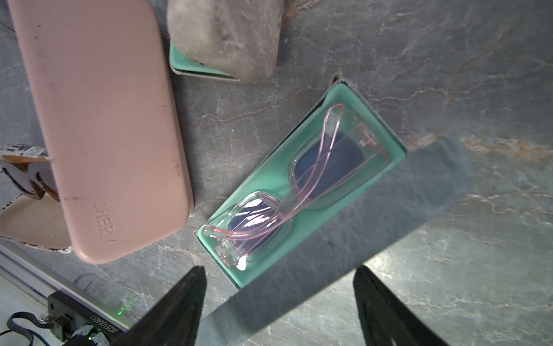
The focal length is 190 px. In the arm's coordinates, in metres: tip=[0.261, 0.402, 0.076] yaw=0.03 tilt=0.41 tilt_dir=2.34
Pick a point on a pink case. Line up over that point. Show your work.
Pink case: pixel (91, 46)
Spot straight below the gripper: (300, 224)
Error right in the picture ≈ -0.096 m
Error up in the picture ≈ 0.106 m
Picture right, in the arm's axes = (cos(yaw), sin(yaw)) = (cos(0.03), sin(0.03)) = (1.000, 0.030)
Picture up, in the arm's axes = (-sin(yaw), cos(yaw)) = (-0.030, 1.000)
Move = error right × picture right + error up × picture up = -0.096 × (1.000, 0.030) + 0.106 × (-0.030, 1.000) = (-0.099, 0.103) m
Target = tip + move = (0.261, 0.402) + (-0.099, 0.103) = (0.162, 0.505) m
Length of the move = √((-0.099)² + 0.103²) = 0.143 m
Already lined up (within 0.02 m)? 0.143 ≥ 0.02, so no
